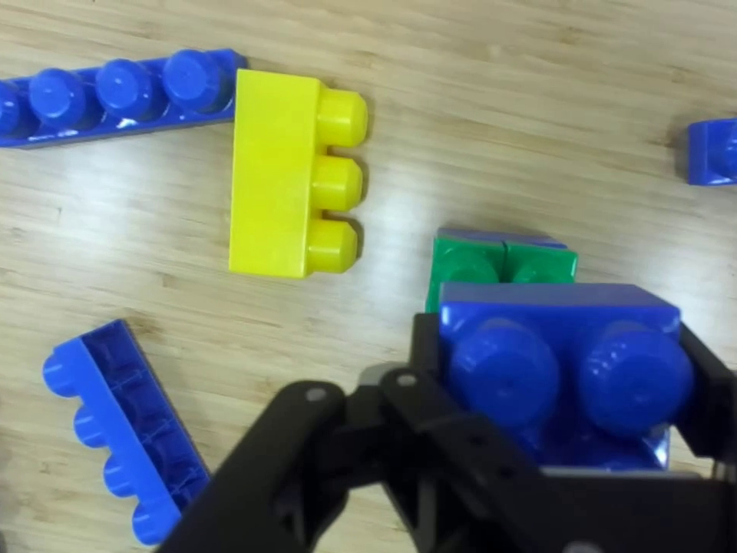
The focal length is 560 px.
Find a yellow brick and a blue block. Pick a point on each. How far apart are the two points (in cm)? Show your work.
Yellow brick: pixel (299, 117), depth ≈ 26.7 cm
Blue block: pixel (61, 106), depth ≈ 26.0 cm
Gap in the image plane ≈ 10.8 cm
Depth gap = 26.7 − 26.0 = 0.7 cm
Distance = √(gap in the image plane² + depth gap²) = √(10.8² + 0.7²) = 10.8 cm
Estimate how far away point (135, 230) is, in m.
0.31
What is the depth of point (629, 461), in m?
0.14
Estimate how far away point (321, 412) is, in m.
0.11
